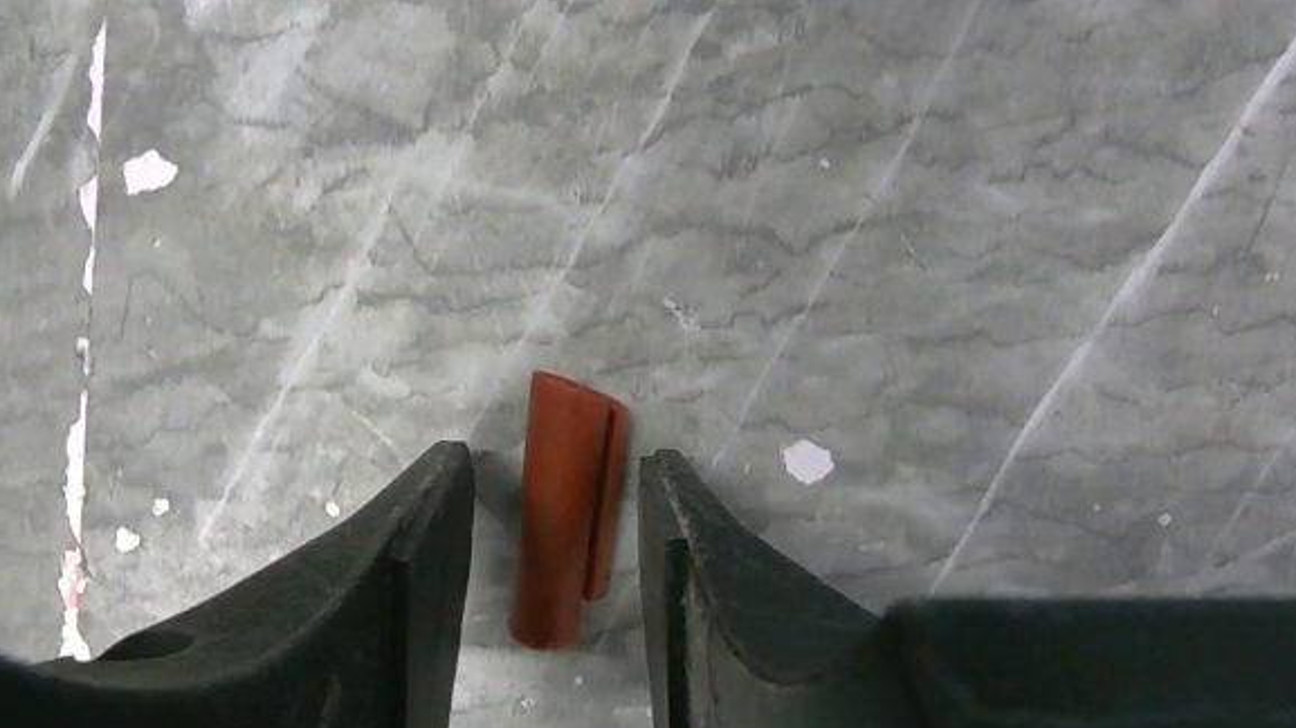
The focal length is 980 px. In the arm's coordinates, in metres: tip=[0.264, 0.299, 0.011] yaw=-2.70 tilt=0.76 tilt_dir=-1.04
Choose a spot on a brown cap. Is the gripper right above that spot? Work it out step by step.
Brown cap: at (578, 419)
Where the gripper would land: (555, 473)
Gap right in the picture ≈ 0.004 m
Gap up in the picture ≈ 0.009 m
Picture right, in the arm's axes = (cos(yaw), sin(yaw)) = (cos(-2.70), sin(-2.70)) = (-0.904, -0.427)
Picture up, in the arm's axes = (-sin(yaw), cos(yaw)) = (0.427, -0.904)
Move = gap right * picture right + gap up * picture up = 0.004 * (-0.904, -0.427) + 0.009 * (0.427, -0.904) = (0.000, -0.010) m
Goal = tip + move = (0.264, 0.299) + (0.000, -0.010) = (0.264, 0.289) m
Length of the move = sqrt(0.000^2 + (-0.010)^2) = 0.010 m
Lined up (within 0.02 m)? 0.010 < 0.02, so yes
